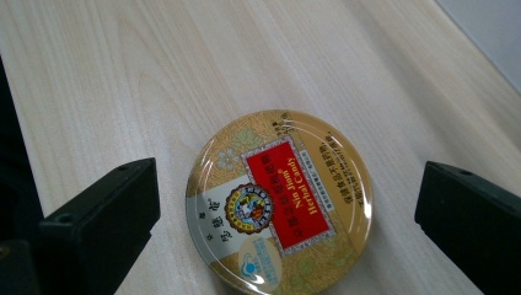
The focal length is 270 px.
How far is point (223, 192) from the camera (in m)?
0.10
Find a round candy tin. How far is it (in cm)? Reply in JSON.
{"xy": [279, 194], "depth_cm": 9.9}
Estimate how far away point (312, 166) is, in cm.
10.1
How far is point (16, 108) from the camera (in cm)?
14.2
